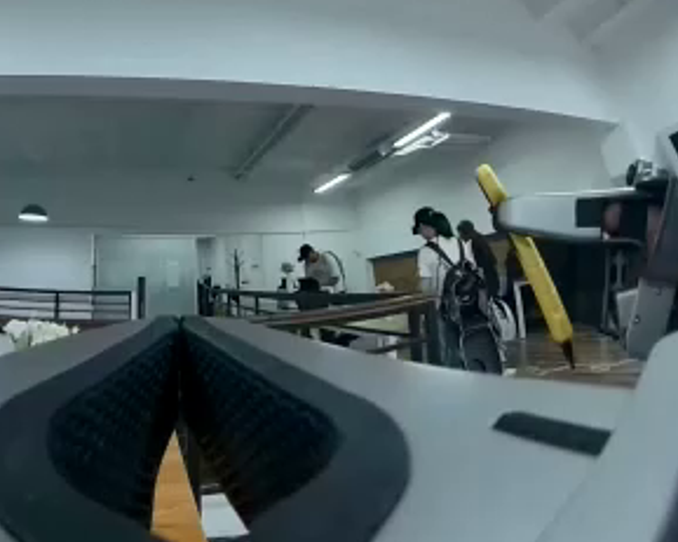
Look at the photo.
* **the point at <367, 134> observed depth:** 657 cm.
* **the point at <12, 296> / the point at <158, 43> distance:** 753 cm.
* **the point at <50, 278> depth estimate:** 608 cm.
